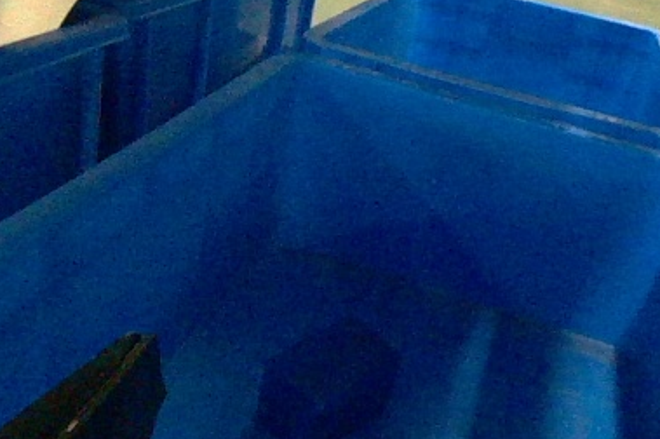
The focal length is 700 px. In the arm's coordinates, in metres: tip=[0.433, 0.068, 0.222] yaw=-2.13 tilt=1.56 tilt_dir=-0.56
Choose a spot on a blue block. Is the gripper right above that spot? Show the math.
Blue block: pixel (328, 387)
Where the gripper would land: below the image
Error right in the image ≈ -0.010 m
Error up in the image ≈ 0.191 m
Image right, in the arm's axes = (cos(yaw), sin(yaw)) = (cos(-2.13), sin(-2.13)) = (-0.531, -0.848)
Image up, in the arm's axes = (-sin(yaw), cos(yaw)) = (0.848, -0.531)
Move = error right · image right + error up · image up = -0.010 · (-0.531, -0.848) + 0.191 · (0.848, -0.531) = (0.167, -0.093) m
New position = tip + move = (0.433, 0.068) + (0.167, -0.093) = (0.600, -0.025) m
Length of the move = √(0.167² + (-0.093)²) = 0.191 m
Lined up (within 0.02 m)? 0.191 ≥ 0.02, so no
